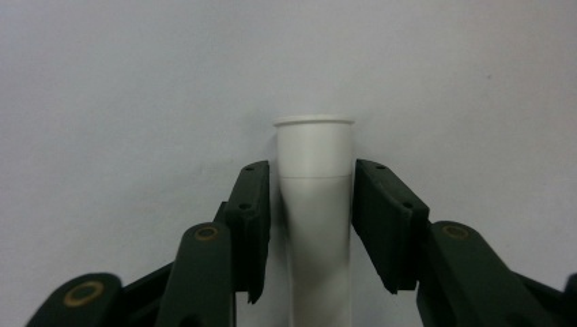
- distance camera the spot at [15, 211]
Roughly is fine.
- About 10 cm
- distance camera the white tube at pixel [315, 198]
Roughly is fine.
- About 9 cm
- distance camera the spot at [195, 235]
Roughly is fine.
- About 7 cm
- distance camera the spot at [525, 97]
Roughly is fine.
- About 12 cm
- distance camera the spot at [143, 81]
Roughly is fine.
- About 11 cm
- distance camera the spot at [323, 120]
Roughly is fine.
- About 9 cm
- What is the distance between the camera and the spot at [256, 277]? Roughly is fine.
- About 7 cm
- i need the depth for the spot at [566, 187]
Roughly is fine.
- About 12 cm
